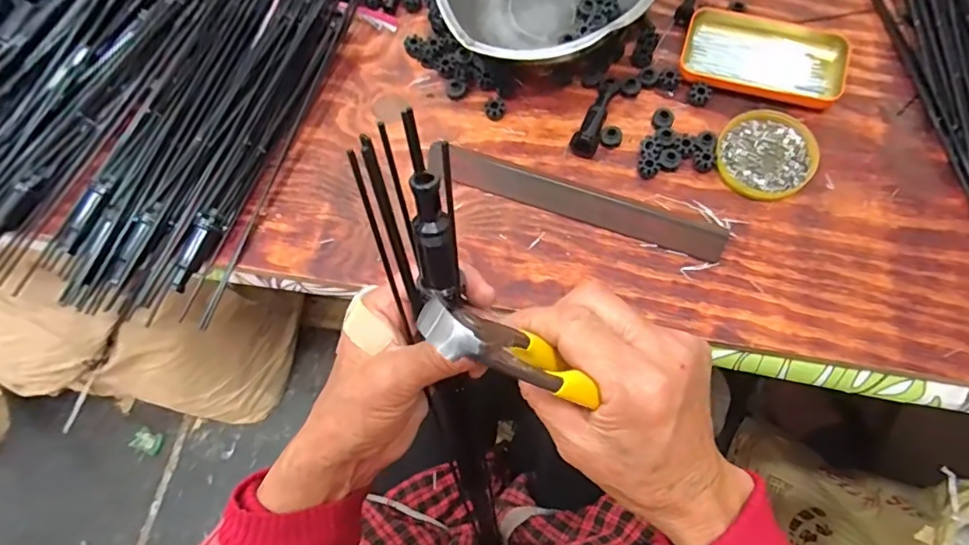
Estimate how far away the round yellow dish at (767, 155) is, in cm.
46.3
